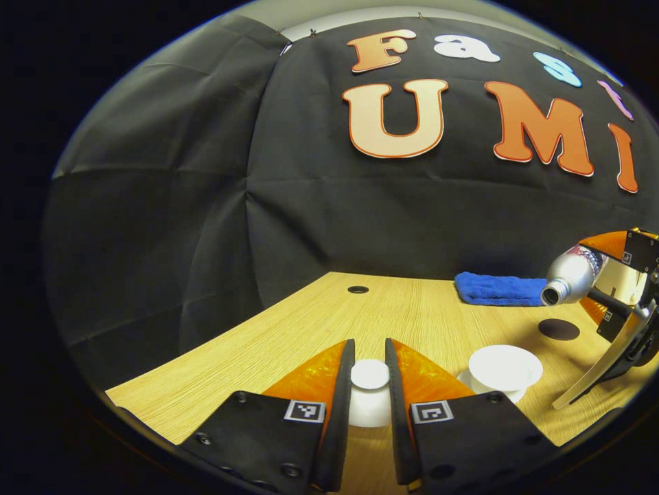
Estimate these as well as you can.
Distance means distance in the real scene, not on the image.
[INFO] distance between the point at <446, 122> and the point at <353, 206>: 397 mm.
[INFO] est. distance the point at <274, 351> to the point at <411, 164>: 581 mm.
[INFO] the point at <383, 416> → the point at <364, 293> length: 481 mm.
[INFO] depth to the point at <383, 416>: 65 mm.
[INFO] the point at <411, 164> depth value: 531 mm.
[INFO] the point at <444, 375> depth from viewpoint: 81 mm.
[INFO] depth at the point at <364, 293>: 539 mm.
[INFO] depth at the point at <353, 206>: 627 mm.
